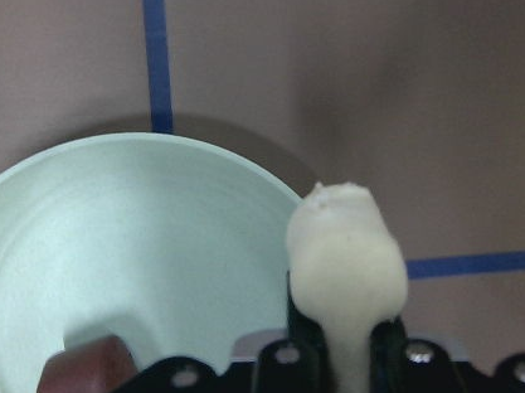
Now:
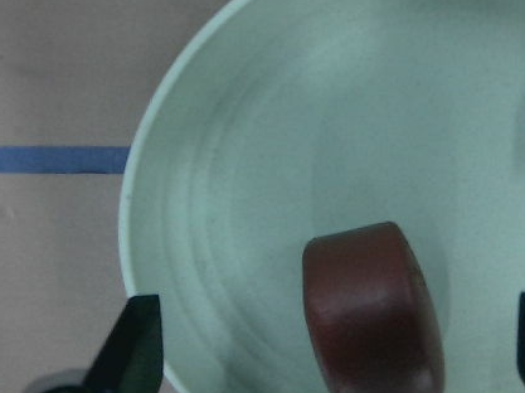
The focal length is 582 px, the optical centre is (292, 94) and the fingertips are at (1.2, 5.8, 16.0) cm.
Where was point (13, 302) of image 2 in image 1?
out of view
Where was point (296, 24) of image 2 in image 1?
[35, 203]
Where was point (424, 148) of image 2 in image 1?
[134, 278]
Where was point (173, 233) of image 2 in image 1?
out of view
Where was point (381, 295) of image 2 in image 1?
[94, 384]
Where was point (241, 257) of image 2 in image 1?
[14, 370]
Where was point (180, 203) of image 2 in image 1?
out of view
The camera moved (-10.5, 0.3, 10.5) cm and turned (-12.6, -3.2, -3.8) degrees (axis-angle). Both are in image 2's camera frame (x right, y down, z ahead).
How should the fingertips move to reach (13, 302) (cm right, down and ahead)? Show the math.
Match in image 1: out of view, so can't triangulate
Estimated depth ≈ 21.4 cm
Right of the camera = (x - centre x) * depth / focal length = (13 - 292) * 21.4 / 582 = -10.3 cm
Down from the camera = (y - centre y) * depth / focal length = (302 - 94) * 21.4 / 582 = 7.6 cm
Offset = (right, down, depth) - fingertips = (-10.3, 7.6, 21.4) - (1.2, 5.8, 16.0) = (-11.5, 1.8, 5.4) cm
Between the fingers? no
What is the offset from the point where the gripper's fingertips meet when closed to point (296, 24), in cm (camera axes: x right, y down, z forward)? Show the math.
Match in image 1: (35, 203)
Lens distortion: small
With the camera's turn undone = (35, 203) rotated by (12.6, 3.2, 3.8) degrees = (74, 57)
Disparity in x = 74 - 296 = -222 px
Pixels from centre = 74 - 292 = -218 px
Depth = (focal length * move right - pixels from centre * move ahead) / disparity = (582 * (-10.5) - (-218) * 10.5) / (-222) = (-6111 - (-2289)) / (-222) = -3822 / (-222) = 17.2 cm
Right of the camera = (x - centre x) * depth / focal length = (296 - 292) * 17.2 / 582 = 0.1 cm
Down from the camera = (y - centre y) * depth / focal length = (24 - 94) * 17.2 / 582 = -2.1 cm
Offset = (right, down, depth) - fingertips = (0.1, -2.1, 17.2) - (1.2, 5.8, 16.0) = (-1.1, -7.9, 1.2) cm
Between the fingers? no
